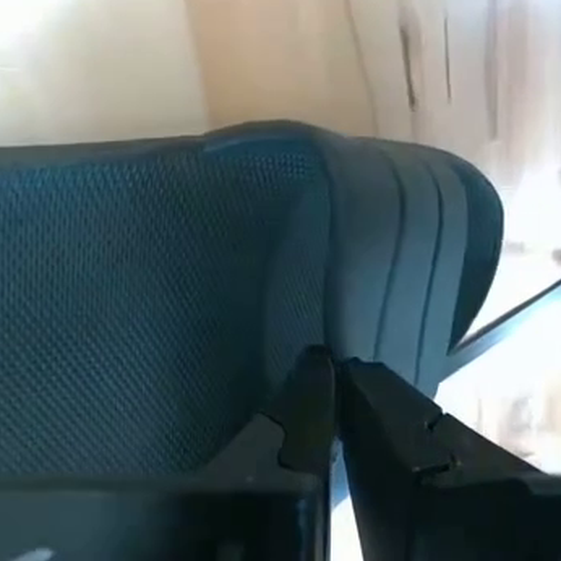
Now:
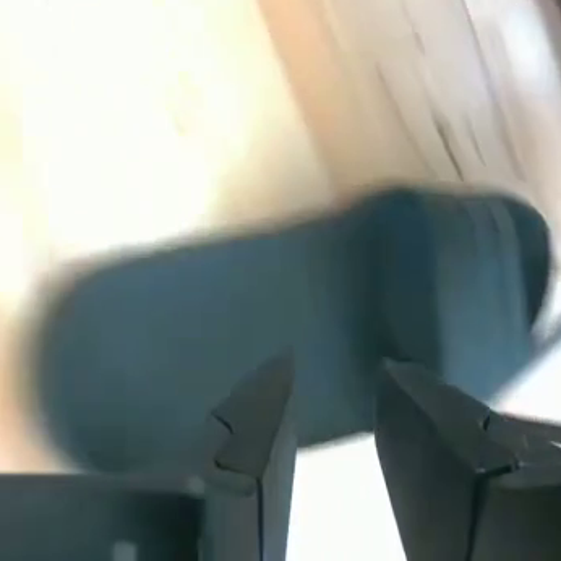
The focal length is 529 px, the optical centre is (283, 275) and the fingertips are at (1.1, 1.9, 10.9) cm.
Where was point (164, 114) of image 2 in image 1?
out of view
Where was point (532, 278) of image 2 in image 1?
[473, 273]
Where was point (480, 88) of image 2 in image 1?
out of view
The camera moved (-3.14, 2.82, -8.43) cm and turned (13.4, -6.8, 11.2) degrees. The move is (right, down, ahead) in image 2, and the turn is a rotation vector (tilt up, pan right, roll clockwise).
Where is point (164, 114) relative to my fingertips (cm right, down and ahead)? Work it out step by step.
Same point in image 1: out of view, so can't triangulate
Estimated depth ≈ 20.5 cm
Right of the camera = (x - centre x) · depth / focal length = (164 - 283) · 20.5 / 529 = -4.6 cm
Down from the camera = (y - centre y) · depth / focal length = (114 - 275) · 20.5 / 529 = -6.2 cm
Offset = (right, down, depth) - fingertips = (-4.6, -6.2, 20.5) - (1.1, 1.9, 10.9) = (-5.7, -8.1, 9.6) cm
Would the fingertips close on that exact spot? no
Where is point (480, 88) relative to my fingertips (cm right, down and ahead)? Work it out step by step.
Same point in image 1: out of view, so can't triangulate
Estimated depth ≈ 29.6 cm
Right of the camera ≈ 11.1 cm
Down from the camera ≈ -10.6 cm
Offset = (right, down, depth) - fingertips = (11.1, -10.6, 29.6) - (1.1, 1.9, 10.9) = (10.0, -12.5, 18.7) cm
Would the fingertips close on that exact spot? no
